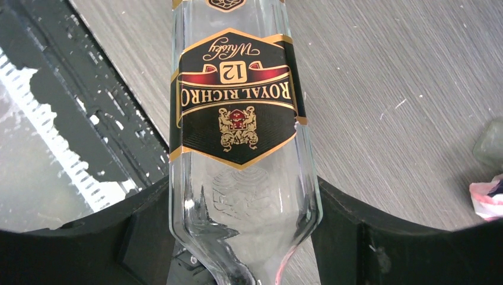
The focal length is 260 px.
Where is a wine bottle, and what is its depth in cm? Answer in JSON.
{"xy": [245, 204], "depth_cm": 10.3}
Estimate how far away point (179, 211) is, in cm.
10.4
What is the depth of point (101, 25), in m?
0.316
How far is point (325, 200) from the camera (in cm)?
10.9
